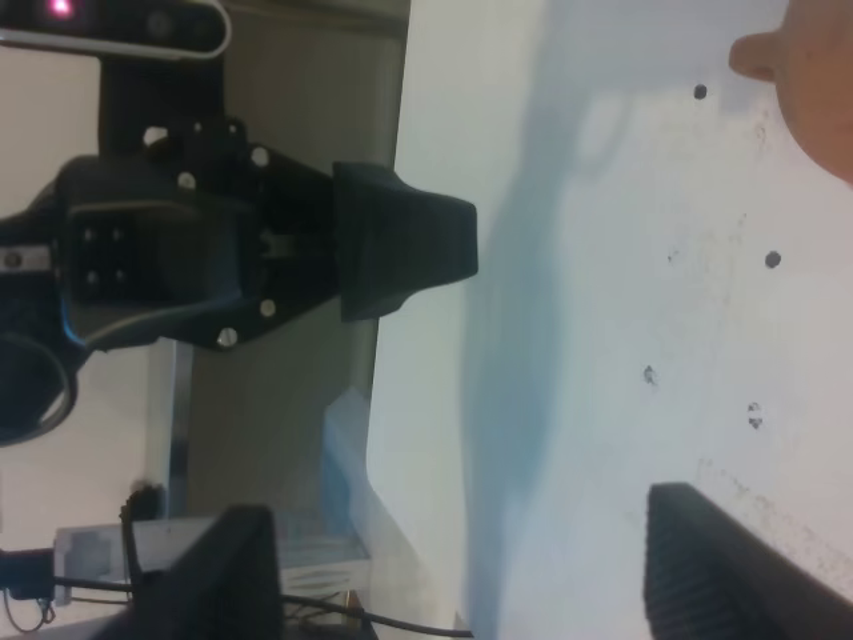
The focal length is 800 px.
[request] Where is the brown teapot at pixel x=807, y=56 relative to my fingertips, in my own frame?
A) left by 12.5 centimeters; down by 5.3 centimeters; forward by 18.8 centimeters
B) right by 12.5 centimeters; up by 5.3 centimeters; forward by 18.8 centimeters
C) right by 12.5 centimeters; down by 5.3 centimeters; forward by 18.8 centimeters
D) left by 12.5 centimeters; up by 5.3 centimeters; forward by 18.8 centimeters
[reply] B) right by 12.5 centimeters; up by 5.3 centimeters; forward by 18.8 centimeters
